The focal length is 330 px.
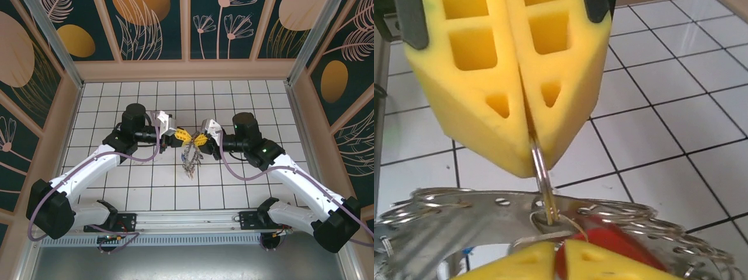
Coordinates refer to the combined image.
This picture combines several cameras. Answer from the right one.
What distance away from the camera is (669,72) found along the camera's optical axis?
0.56 meters

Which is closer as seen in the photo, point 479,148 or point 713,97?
point 479,148

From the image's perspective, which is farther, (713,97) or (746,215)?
(713,97)

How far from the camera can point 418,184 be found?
40.9 cm

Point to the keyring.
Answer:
(540, 175)

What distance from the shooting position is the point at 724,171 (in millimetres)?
424

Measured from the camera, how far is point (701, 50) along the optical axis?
0.60 meters

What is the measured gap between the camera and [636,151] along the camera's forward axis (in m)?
0.45

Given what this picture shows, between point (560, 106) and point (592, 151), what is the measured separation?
0.37m

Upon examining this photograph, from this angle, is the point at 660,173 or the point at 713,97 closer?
the point at 660,173

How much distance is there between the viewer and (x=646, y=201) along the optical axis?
39.5 cm

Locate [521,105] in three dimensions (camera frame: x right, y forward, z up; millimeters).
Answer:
(-9, 74, 8)

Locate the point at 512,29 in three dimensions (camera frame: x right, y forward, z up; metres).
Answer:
(-0.012, 0.077, 0.026)

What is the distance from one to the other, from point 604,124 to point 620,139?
0.04 meters

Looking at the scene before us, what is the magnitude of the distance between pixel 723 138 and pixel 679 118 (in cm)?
6.7

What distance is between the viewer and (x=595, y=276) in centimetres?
7.0

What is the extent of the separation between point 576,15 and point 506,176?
1.162 ft

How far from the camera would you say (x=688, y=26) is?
0.66 m
